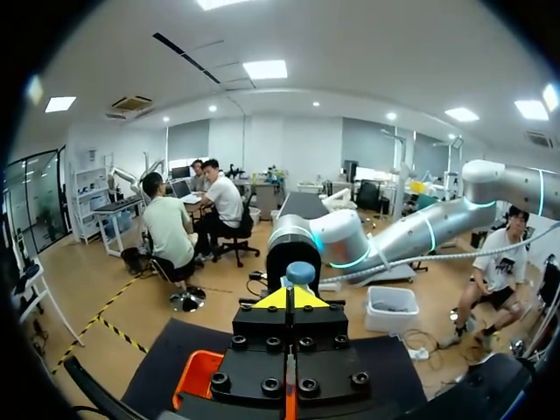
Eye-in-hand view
> How far is the point at <325, 201> from me, looking through this camera? A rough figure will do. Say it as you would aloud.
One hundred ninety-one centimetres
> For this image, determine the depth of the point at <174, 160>. A rough figure will do. Say it as you would aloud.
Four hundred eighty-one centimetres
> which is deeper the point at <255, 154> or the point at <208, 339>
The point at <255, 154>
> Calculate the distance from the point at <385, 202> to the point at <174, 160>. A rough figure will do. Say it as you would aloud.
Six hundred seventeen centimetres
